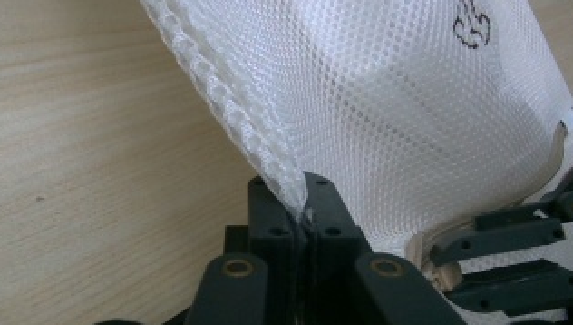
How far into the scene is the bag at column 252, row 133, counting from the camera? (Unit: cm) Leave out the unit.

9.3

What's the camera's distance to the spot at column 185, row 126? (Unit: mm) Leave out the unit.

139

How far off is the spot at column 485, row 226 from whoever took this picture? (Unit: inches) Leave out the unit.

6.0

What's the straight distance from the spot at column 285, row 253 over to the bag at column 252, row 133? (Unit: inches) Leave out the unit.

1.2

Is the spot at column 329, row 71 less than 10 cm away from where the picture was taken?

nope

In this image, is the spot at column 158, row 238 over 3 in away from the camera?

yep

